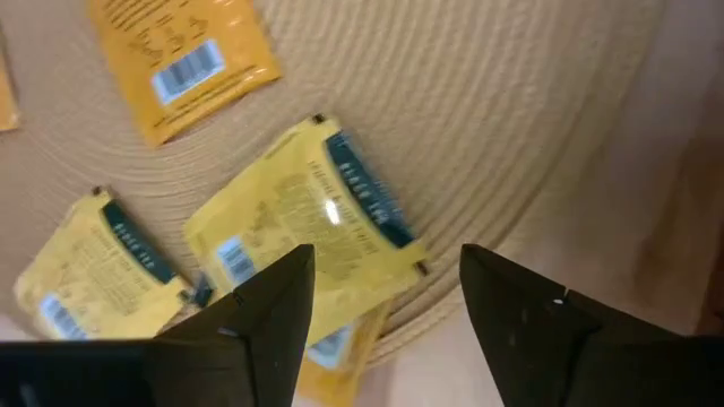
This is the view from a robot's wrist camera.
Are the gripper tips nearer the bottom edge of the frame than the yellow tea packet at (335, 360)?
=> No.
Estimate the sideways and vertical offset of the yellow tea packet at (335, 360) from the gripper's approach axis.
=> The in-plane displacement from the gripper axis to the yellow tea packet at (335, 360) amounts to 1.9 centimetres left and 4.7 centimetres down.
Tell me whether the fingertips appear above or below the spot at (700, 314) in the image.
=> The fingertips appear above the spot at (700, 314) in the image.
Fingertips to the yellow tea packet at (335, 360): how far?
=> The gap between the jaw tips and the yellow tea packet at (335, 360) is about 5.2 centimetres.
